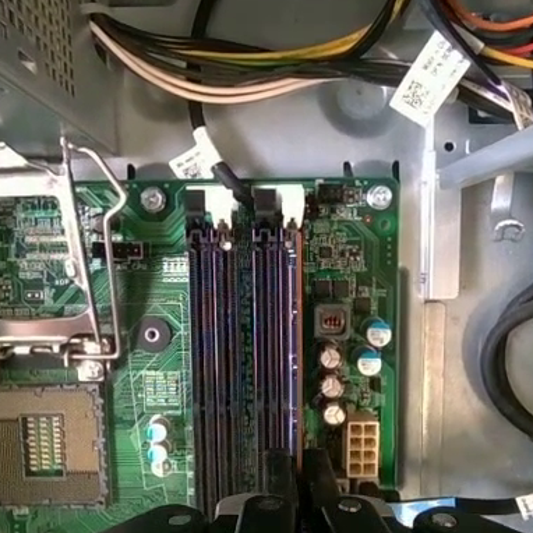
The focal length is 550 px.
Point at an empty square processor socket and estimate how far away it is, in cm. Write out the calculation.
Location: (41, 440)
Endpoints: (42, 387), (45, 503)
Size in pixels = √((45 − 42)² + (503 − 387)²) = 116 px
Physical size ≈ 4.0 cm
Depth = focal length × physical size / size in pixels = 550 × 4.0 / 116 = 19.0 cm
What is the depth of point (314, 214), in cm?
17.6
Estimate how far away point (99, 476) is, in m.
0.184
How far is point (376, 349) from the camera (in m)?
0.178
